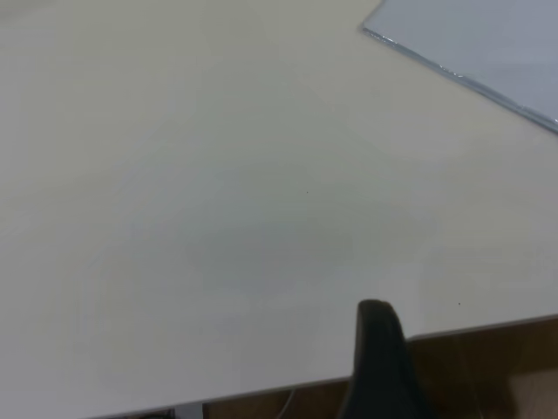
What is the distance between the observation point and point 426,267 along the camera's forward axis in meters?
0.50

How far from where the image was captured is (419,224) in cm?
51.4

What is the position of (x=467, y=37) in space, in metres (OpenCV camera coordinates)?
(0.206, -0.202, 0.607)

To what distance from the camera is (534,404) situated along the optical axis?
1228mm

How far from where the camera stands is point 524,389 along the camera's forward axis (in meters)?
1.24

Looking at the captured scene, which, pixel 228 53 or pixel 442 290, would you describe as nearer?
pixel 442 290

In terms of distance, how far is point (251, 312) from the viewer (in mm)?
481

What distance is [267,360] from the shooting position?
46.2 centimetres

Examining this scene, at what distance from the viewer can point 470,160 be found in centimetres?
54.2

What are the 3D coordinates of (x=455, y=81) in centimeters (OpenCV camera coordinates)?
(18.5, -14.6, 58.3)

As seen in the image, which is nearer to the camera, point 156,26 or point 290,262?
point 290,262

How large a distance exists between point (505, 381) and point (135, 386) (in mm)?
1047

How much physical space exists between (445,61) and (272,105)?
0.650 feet

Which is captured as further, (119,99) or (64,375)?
(119,99)

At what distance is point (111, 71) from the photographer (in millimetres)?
599

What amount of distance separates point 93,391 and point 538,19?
605 mm

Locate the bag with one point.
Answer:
(488, 44)

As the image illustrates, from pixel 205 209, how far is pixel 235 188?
0.120 ft
